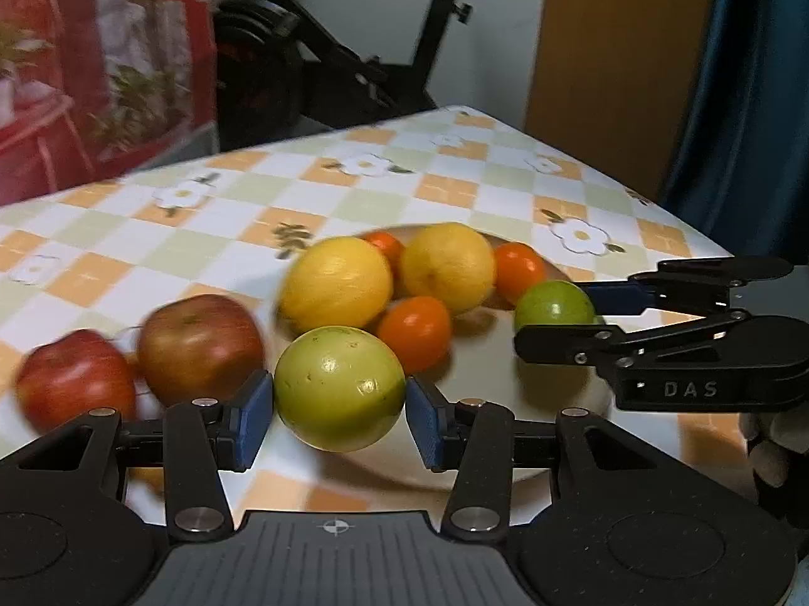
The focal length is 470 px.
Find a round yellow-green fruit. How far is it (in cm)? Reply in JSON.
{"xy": [339, 388], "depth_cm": 14.2}
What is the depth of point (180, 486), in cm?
6.9
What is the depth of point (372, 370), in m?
0.15
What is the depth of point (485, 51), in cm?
127.9
